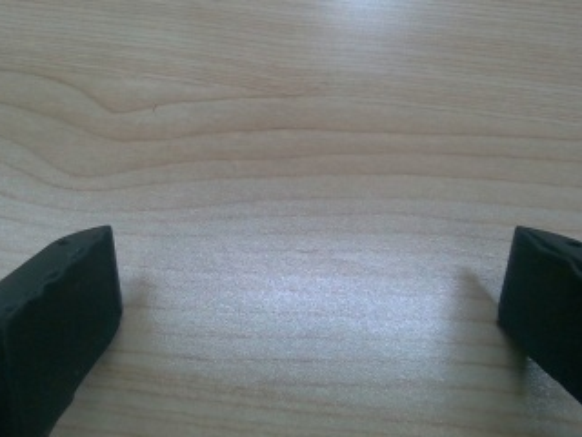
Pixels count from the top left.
please estimate depth for the spot at <273, 188> Answer: About 11.3 centimeters.
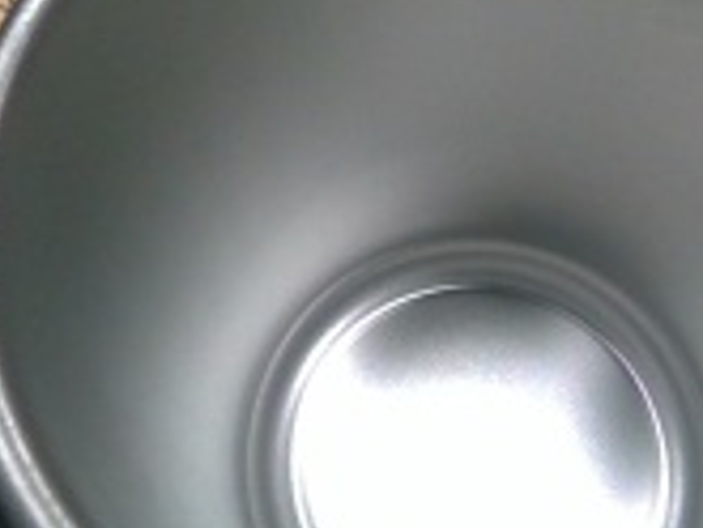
please estimate depth for the spot at <654, 317> Answer: About 11.4 centimeters.
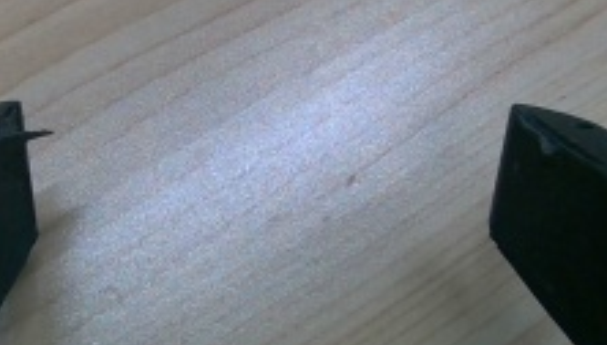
please estimate depth for the spot at <105, 168> Answer: About 10.9 centimeters.
